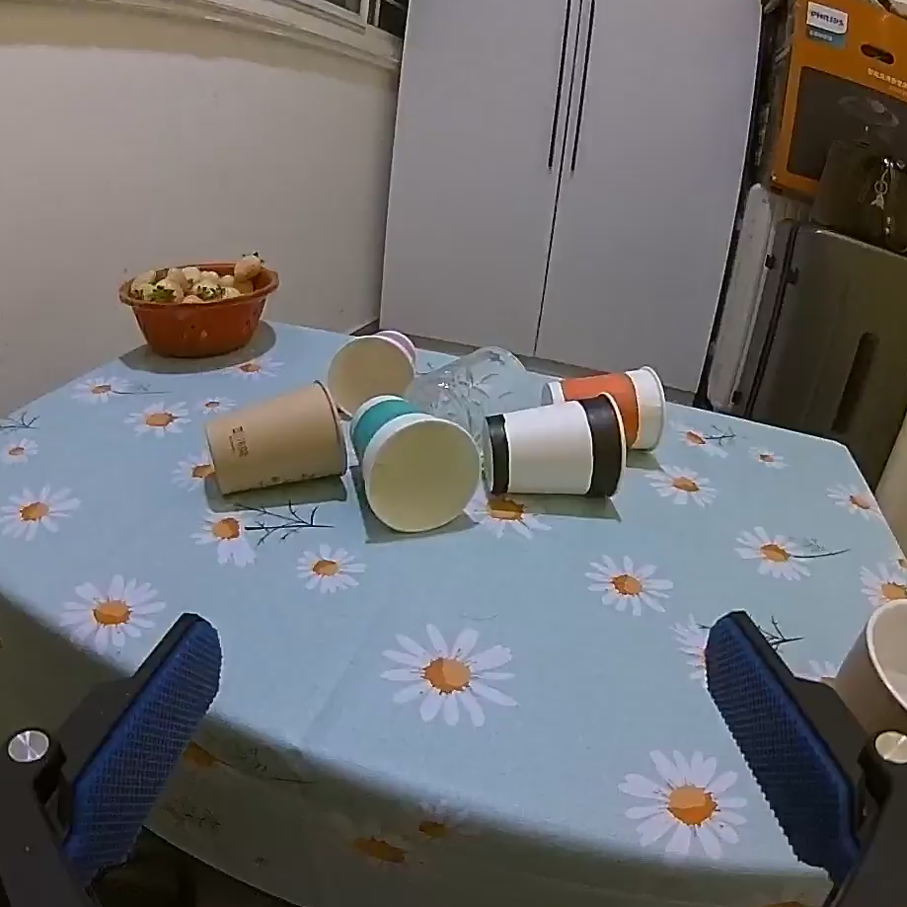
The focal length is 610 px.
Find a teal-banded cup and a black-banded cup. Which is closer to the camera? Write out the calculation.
Teal-banded cup: at (415, 461), depth ≈ 36.7 cm
Black-banded cup: at (557, 446), depth ≈ 40.7 cm
Comparison: 36.7 < 40.7
Closer to the camera: teal-banded cup
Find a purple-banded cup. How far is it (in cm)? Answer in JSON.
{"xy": [369, 370], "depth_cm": 49.8}
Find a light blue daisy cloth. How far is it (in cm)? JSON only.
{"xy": [566, 588], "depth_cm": 35.0}
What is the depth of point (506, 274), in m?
1.727
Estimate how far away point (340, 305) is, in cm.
168.7
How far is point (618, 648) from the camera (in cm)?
30.9
